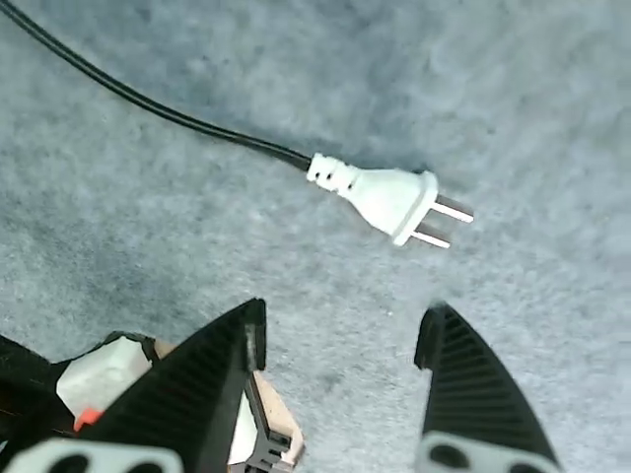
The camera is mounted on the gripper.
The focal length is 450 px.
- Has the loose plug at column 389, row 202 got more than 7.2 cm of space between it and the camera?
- yes
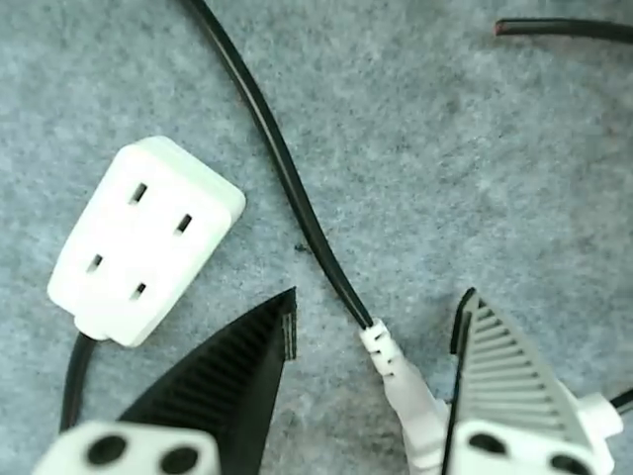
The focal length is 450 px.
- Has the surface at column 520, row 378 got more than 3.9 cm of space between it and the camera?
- yes
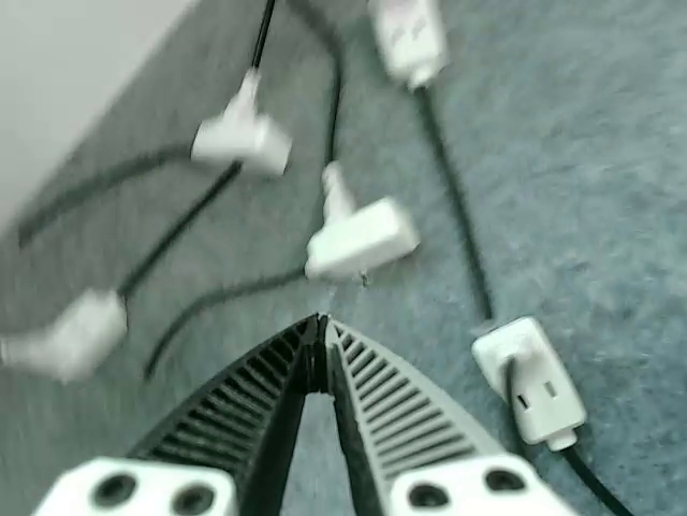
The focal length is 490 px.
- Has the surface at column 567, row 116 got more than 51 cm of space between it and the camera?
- no
